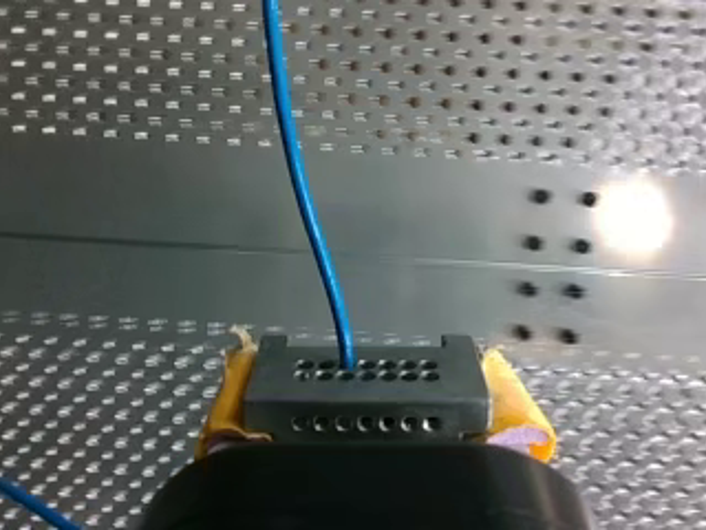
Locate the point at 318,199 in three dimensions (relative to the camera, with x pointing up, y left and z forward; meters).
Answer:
(0.042, 0.022, 0.432)

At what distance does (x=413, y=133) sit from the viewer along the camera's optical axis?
0.43 m

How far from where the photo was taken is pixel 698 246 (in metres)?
0.43

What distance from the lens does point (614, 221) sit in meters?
0.43

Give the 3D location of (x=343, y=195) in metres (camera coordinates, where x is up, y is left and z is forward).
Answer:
(0.045, 0.006, 0.432)

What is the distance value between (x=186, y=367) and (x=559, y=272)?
0.846 feet

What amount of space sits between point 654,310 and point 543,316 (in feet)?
0.23

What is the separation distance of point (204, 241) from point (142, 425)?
0.449ft

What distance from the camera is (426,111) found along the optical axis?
1.383ft

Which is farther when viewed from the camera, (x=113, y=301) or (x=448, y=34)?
(x=113, y=301)

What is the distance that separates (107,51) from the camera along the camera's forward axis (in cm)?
42.4

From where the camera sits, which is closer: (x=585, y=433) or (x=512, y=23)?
(x=512, y=23)

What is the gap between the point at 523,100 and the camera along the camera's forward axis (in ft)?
1.37

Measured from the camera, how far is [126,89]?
42.9 cm

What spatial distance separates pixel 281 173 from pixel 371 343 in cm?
12.7

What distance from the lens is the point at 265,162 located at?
0.43 m
